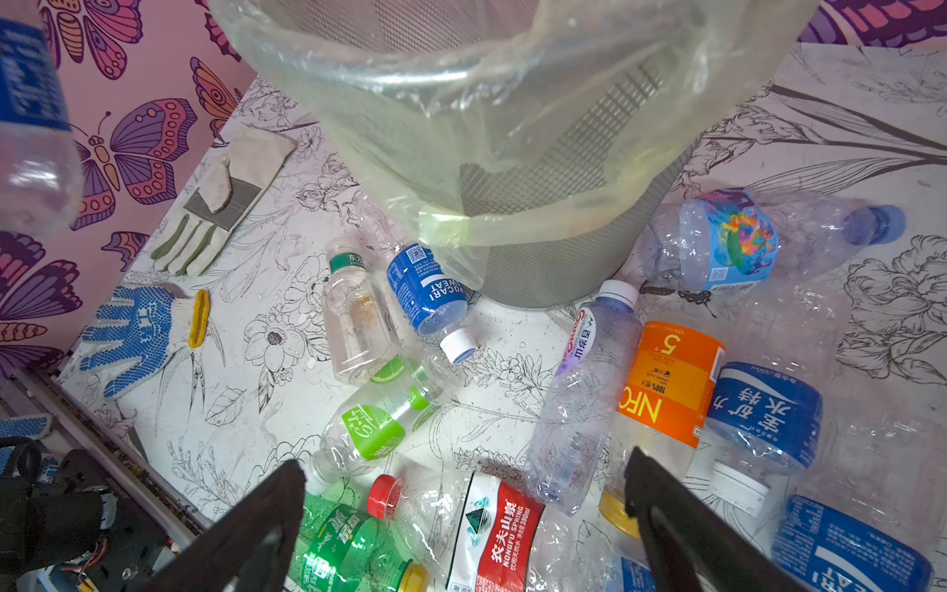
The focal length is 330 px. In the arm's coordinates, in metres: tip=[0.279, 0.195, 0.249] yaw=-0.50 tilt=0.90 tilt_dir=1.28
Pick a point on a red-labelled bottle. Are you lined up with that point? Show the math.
Red-labelled bottle: at (491, 534)
Where the gripper would land, going straight down: (529, 458)
Gap right in the image ≈ -0.033 m
Gap up in the image ≈ -0.051 m
Image right, in the arm's axes = (cos(yaw), sin(yaw)) = (cos(-0.50), sin(-0.50)) = (0.878, -0.479)
Image up, in the arm's axes = (-sin(yaw), cos(yaw)) = (0.479, 0.878)
Move = gap right × image right + gap up × image up = -0.033 × (0.878, -0.479) + (-0.051) × (0.479, 0.878) = (-0.053, -0.029) m
New position = tip + move = (0.279, 0.195) + (-0.053, -0.029) = (0.226, 0.166) m
Distance to move = √((-0.053)² + (-0.029)²) = 0.060 m
Lined up (within 0.02 m)? 0.060 ≥ 0.02, so no
